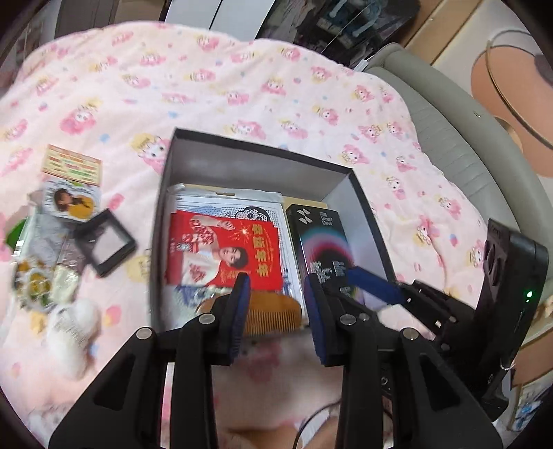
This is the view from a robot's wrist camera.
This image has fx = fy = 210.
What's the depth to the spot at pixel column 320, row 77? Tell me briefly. Estimated at 65.8 centimeters.
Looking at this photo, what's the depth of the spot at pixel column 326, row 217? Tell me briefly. It's 34.9 centimeters away.
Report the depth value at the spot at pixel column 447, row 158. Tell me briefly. 62.0 centimeters.
